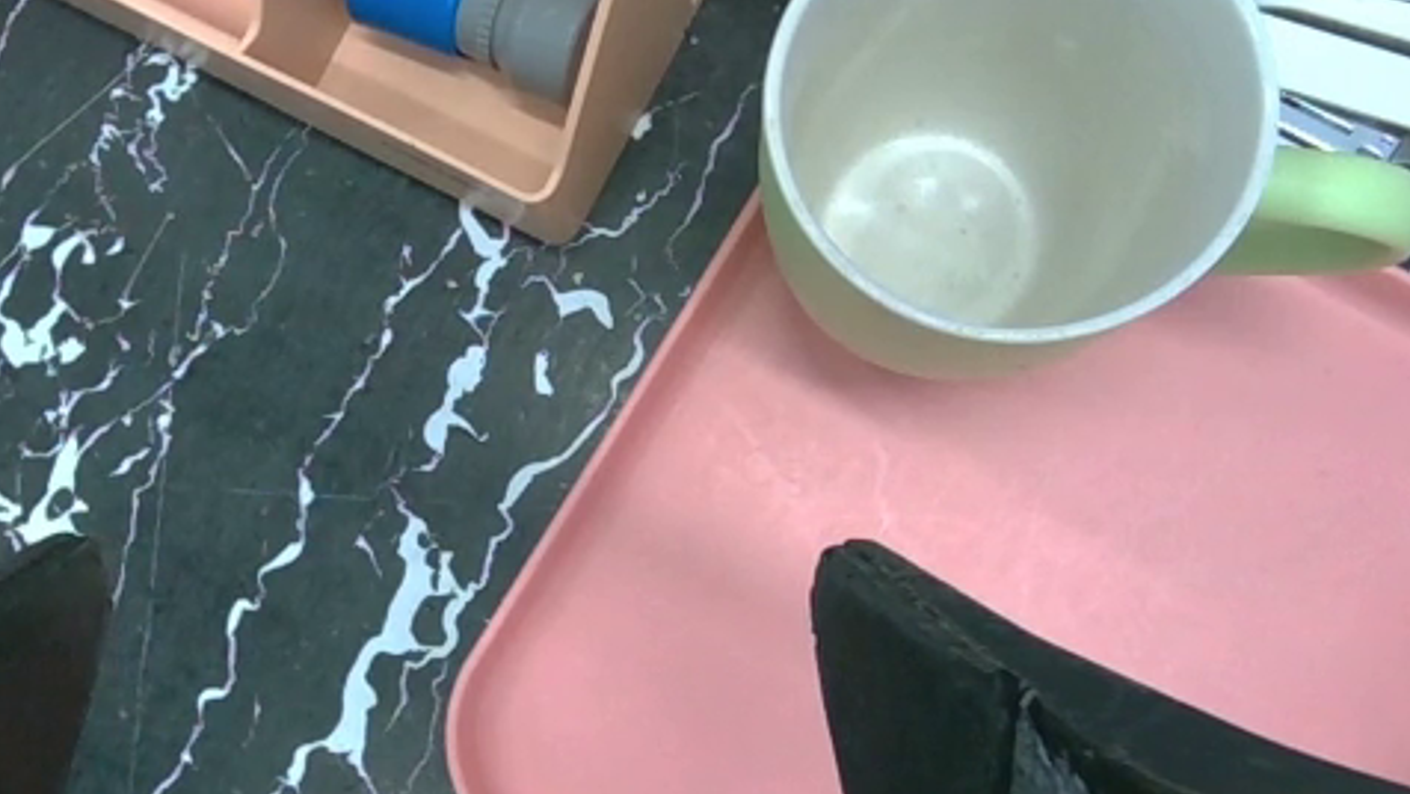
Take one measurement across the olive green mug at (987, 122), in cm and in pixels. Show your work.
Real size: about 8.3 cm
Edges: (763, 187), (1268, 43)
Size in pixels = sqrt((1268 - 763)^2 + (187 - 43)^2) = 525 px
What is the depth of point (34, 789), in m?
0.127
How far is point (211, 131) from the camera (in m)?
0.348
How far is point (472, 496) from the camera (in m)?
0.325
